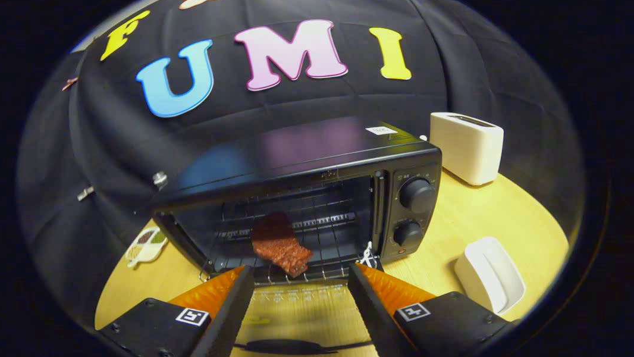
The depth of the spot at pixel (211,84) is fifty-two centimetres.
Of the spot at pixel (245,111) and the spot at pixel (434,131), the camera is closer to the spot at pixel (434,131).
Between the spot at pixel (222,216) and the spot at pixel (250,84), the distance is fifty-two centimetres.
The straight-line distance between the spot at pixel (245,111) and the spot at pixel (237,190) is fifty-five centimetres.
